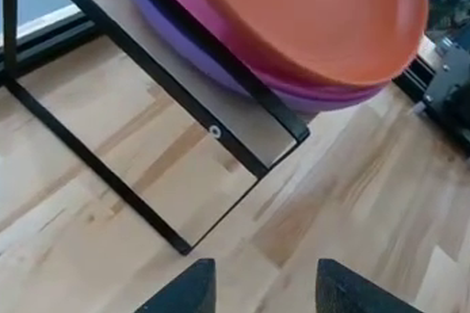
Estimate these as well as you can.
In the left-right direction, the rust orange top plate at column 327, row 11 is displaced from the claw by 4.8 cm to the right.
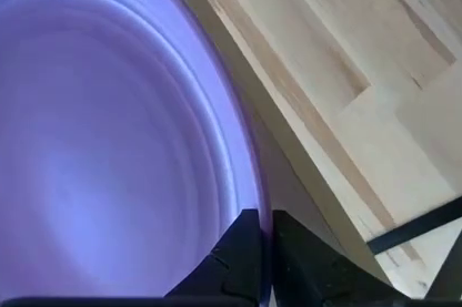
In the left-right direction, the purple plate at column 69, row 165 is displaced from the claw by 8.2 cm to the left.
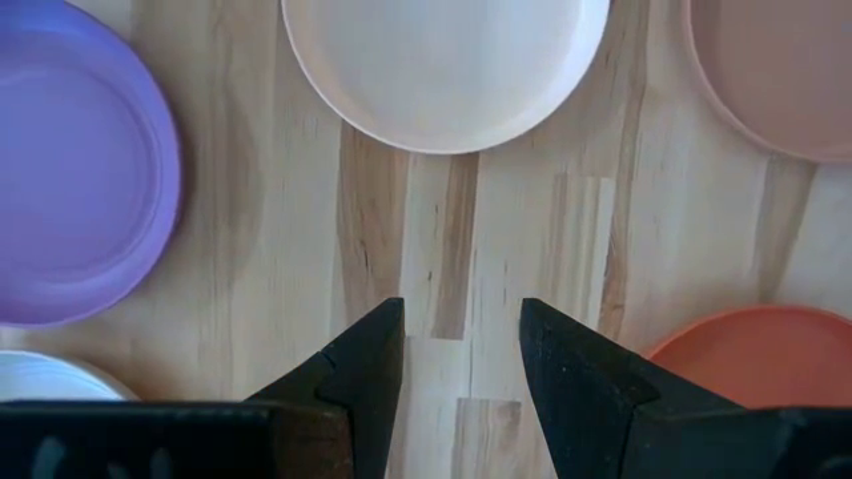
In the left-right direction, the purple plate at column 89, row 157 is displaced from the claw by 22.5 cm to the left.
